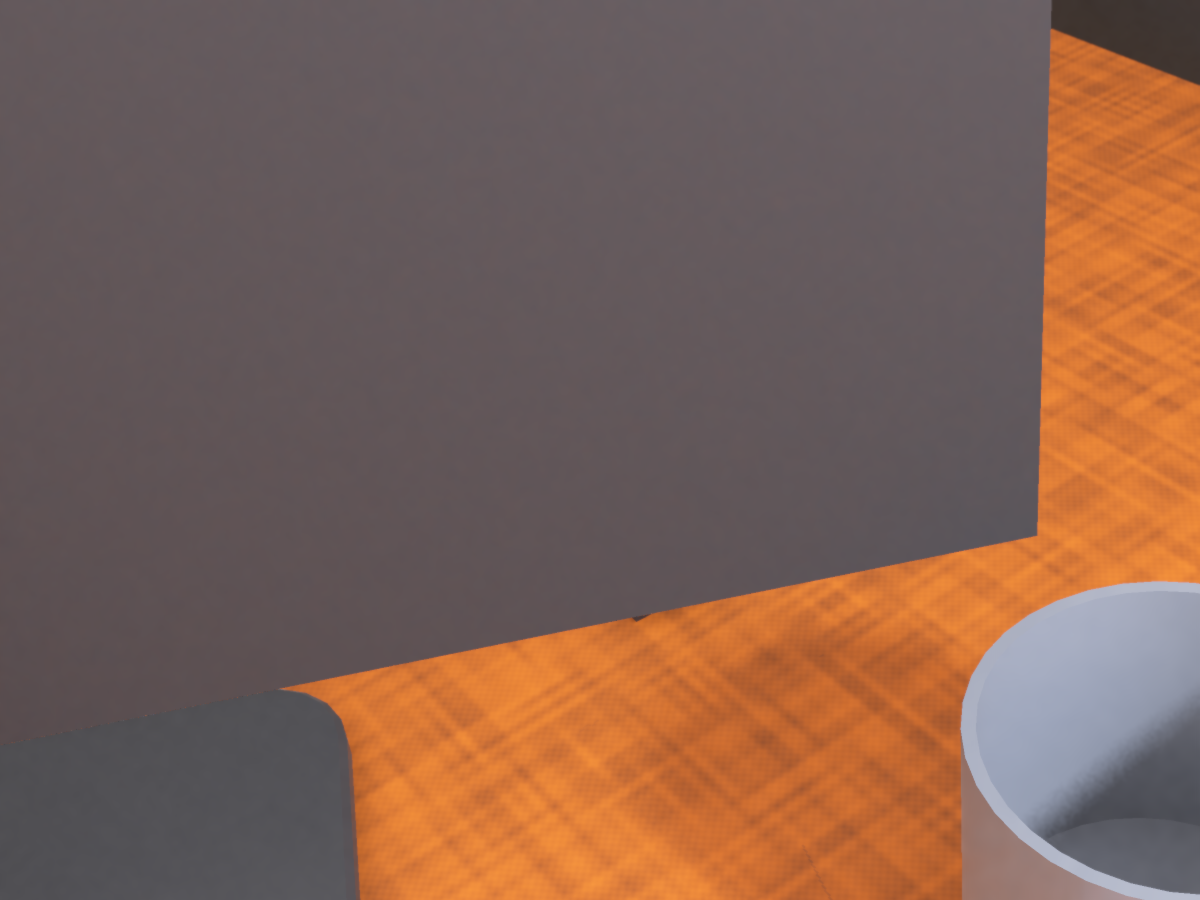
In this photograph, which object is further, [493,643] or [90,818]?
[90,818]

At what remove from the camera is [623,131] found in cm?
31.5

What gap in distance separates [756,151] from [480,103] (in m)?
0.05

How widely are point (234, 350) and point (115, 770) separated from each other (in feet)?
0.64

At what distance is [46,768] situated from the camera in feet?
1.59

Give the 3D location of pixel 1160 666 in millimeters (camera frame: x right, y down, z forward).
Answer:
(124, 48, 401)

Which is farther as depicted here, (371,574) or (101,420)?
(371,574)

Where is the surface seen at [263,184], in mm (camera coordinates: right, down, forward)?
(-58, -46, 310)

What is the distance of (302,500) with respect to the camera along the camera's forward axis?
352 mm

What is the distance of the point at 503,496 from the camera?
35.9 centimetres

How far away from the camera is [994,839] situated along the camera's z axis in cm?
35.1

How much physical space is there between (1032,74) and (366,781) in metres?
0.26

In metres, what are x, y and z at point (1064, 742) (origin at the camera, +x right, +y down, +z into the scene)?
(0.106, 0.067, 0.413)

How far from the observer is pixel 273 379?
1.097 ft

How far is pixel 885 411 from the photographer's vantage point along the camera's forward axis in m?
0.36

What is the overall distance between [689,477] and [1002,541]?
7.4 centimetres

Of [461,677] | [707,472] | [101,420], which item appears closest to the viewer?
[101,420]

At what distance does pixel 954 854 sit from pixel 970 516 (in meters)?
0.10

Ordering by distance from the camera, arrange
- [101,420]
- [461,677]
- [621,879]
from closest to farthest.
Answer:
[101,420]
[621,879]
[461,677]

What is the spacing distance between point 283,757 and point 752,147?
0.23 m

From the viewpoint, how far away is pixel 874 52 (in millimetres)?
313

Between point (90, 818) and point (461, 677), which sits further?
point (461, 677)

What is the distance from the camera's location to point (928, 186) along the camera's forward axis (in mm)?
331
